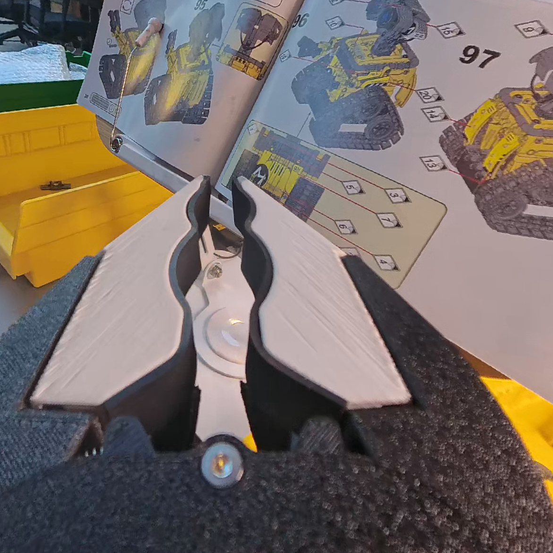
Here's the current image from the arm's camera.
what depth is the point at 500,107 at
About 149 mm.

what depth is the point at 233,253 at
About 438 mm.

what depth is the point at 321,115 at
About 176 mm.

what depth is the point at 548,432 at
About 347 mm.

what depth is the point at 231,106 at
About 202 mm.

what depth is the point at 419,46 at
About 158 mm.

